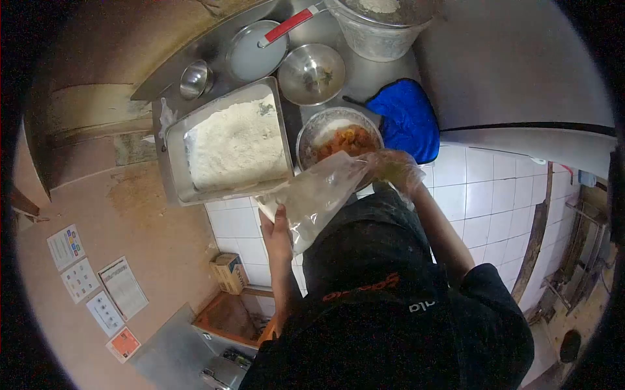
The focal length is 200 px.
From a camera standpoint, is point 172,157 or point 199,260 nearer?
point 172,157

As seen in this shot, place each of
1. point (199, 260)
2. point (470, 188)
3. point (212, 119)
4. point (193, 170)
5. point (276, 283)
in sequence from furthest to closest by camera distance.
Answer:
point (199, 260) → point (470, 188) → point (193, 170) → point (212, 119) → point (276, 283)

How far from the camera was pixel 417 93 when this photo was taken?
0.481 metres

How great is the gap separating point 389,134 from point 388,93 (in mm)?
124

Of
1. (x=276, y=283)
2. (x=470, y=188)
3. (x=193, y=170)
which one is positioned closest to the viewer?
(x=276, y=283)

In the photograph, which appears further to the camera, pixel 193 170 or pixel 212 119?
pixel 193 170

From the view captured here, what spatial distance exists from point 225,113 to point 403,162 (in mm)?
591

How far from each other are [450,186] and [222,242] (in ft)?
7.378

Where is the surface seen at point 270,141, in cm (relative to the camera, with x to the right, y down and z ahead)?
(-15.6, -17.9, 61.5)

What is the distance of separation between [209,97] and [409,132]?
0.723 meters

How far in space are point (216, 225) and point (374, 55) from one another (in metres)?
2.050

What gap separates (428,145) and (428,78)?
21.3 centimetres

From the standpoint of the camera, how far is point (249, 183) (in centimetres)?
67.3

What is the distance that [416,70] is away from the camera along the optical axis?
46.6 cm

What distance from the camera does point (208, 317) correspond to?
1.546 metres

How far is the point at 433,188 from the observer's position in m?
1.357

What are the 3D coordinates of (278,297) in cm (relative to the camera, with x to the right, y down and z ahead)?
(-9.1, 22.6, 40.0)

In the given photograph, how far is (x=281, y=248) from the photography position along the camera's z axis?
39.5 centimetres

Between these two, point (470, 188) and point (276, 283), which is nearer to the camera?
point (276, 283)

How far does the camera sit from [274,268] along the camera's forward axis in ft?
1.301

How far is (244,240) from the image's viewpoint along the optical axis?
6.378ft

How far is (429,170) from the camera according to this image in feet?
4.359

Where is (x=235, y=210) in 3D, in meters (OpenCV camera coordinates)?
(-0.835, 0.140, 1.871)
